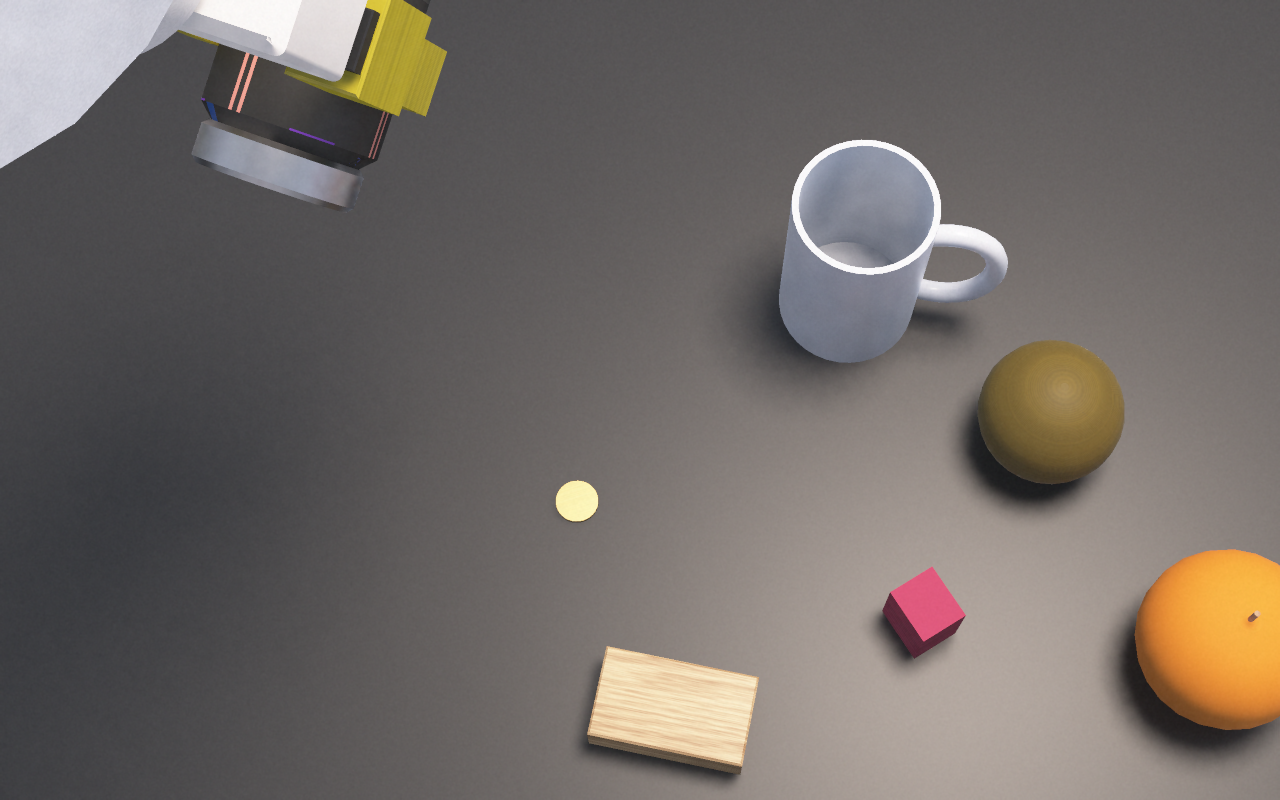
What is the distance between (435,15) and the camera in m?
1.00

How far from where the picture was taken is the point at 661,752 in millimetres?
854

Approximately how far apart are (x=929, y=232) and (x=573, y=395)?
19.6 centimetres

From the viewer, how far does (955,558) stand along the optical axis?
900 millimetres

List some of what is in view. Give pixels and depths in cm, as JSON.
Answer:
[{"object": "block", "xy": [923, 612], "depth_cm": 85.6}, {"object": "mug", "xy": [869, 229], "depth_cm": 93.4}]

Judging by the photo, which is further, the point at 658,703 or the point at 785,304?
the point at 785,304

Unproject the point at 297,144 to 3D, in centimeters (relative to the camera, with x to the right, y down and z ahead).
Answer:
(-11.0, -8.2, 61.6)

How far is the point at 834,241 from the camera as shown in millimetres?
951

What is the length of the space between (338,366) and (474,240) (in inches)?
3.67

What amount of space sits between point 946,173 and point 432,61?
41.5cm

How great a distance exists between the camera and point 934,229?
33.17 inches

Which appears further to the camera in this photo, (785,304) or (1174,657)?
(785,304)

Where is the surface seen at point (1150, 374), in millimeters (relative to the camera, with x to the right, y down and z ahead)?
(247, -12, 930)

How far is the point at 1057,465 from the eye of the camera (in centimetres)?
86.6

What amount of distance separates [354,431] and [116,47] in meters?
0.53

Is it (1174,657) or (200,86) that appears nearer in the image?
(1174,657)

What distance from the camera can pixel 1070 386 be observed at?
2.813 feet

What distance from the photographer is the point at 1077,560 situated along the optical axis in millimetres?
899
